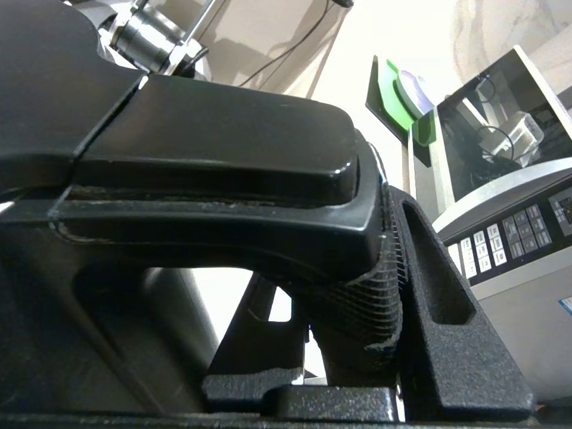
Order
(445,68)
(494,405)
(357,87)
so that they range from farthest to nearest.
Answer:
(445,68) → (357,87) → (494,405)

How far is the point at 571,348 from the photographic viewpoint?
1.638 feet

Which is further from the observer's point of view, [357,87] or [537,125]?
[357,87]

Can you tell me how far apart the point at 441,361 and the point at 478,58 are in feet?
4.578

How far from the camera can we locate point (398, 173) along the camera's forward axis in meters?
0.756

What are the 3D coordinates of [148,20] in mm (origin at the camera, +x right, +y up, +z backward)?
(-370, 524, -1072)

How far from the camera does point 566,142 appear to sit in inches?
17.60

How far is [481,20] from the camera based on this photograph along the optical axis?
44.43 inches

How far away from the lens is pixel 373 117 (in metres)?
0.818

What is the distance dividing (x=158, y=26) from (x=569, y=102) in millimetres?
1112

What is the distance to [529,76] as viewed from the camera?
56.5cm

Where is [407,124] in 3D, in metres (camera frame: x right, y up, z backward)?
(0.276, 0.205, -0.858)

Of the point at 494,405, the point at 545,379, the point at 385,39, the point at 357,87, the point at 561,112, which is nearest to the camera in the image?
the point at 494,405

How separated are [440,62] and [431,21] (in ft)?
0.449

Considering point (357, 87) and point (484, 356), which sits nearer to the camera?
point (484, 356)

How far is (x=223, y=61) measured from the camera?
1.558 metres

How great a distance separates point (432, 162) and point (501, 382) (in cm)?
66.6

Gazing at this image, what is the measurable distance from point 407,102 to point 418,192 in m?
0.299

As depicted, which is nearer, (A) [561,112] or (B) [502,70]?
(A) [561,112]

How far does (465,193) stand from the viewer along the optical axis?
55.3 cm

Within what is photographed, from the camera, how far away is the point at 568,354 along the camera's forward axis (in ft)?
1.672

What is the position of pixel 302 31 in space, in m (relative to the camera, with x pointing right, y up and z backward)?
(0.062, 0.643, -1.356)

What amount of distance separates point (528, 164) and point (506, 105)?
15.0 cm
